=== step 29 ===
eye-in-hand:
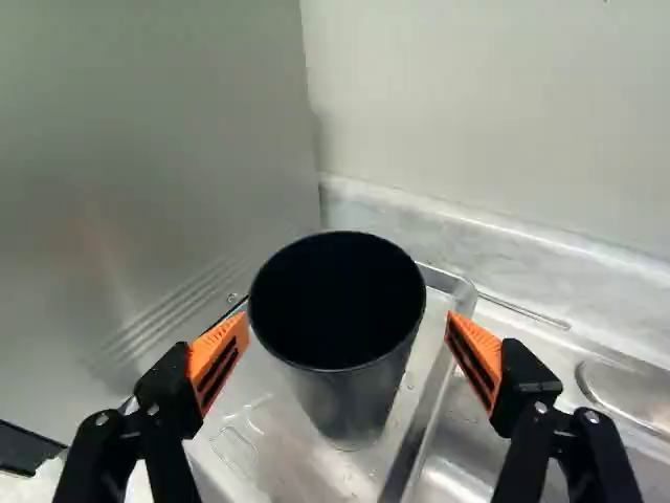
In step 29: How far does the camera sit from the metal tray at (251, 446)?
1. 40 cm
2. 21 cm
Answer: 2
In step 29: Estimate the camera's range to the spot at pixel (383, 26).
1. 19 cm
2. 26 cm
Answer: 2
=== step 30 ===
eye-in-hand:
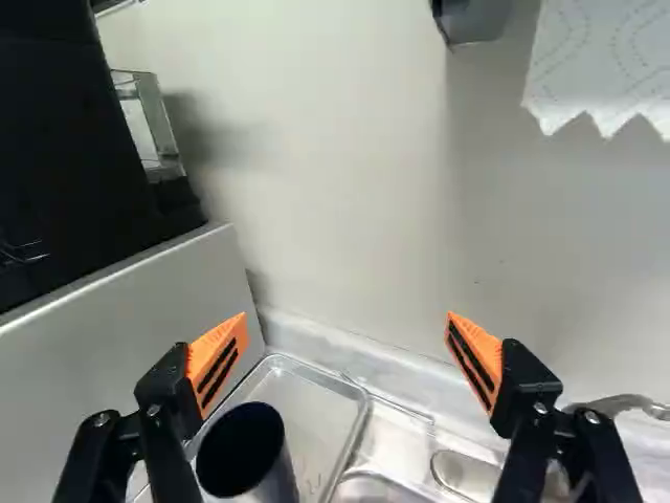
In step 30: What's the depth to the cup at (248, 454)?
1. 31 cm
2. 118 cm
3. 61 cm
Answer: 1
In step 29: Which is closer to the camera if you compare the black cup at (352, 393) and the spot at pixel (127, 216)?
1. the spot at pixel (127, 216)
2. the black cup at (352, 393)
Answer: 2
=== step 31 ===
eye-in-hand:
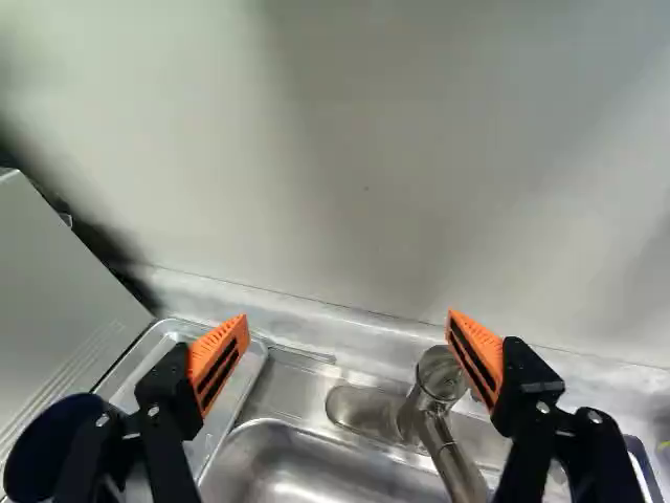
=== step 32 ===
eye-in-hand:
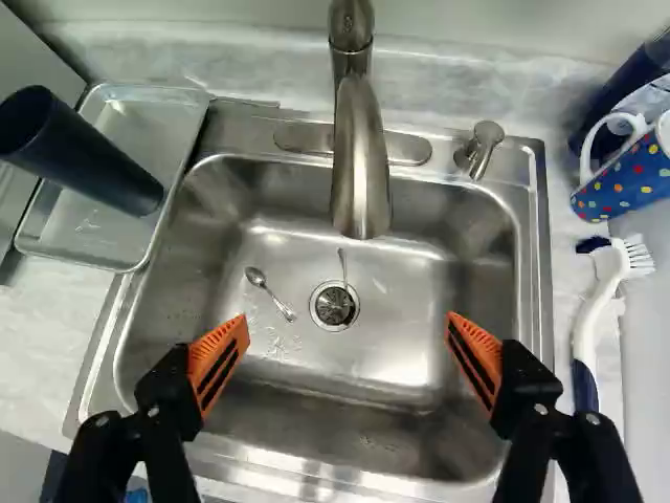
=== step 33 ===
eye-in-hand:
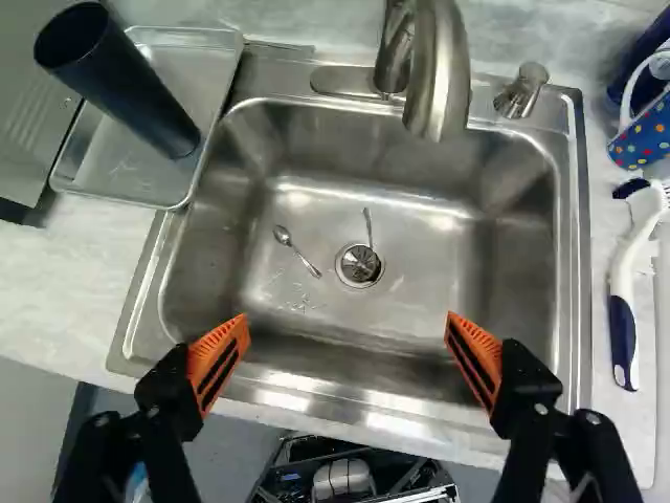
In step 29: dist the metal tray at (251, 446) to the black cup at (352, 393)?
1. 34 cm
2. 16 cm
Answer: 2
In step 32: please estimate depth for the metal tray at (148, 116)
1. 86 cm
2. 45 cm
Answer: 2
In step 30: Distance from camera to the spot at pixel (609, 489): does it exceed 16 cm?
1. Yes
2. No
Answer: 2
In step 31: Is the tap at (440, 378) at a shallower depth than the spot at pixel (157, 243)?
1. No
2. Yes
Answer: 2
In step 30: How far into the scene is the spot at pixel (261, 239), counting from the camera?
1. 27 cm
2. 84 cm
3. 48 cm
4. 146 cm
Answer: 3
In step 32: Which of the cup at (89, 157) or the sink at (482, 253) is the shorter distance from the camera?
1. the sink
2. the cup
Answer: 2
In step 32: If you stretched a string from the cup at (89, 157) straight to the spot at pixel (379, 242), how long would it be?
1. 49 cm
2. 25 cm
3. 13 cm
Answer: 1
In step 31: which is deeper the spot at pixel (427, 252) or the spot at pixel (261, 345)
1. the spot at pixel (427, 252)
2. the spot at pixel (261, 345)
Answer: 2
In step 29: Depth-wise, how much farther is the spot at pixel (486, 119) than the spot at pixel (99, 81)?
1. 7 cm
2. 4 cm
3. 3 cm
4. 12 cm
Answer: 4
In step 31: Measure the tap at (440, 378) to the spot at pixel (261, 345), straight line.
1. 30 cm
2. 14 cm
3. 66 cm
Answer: 1
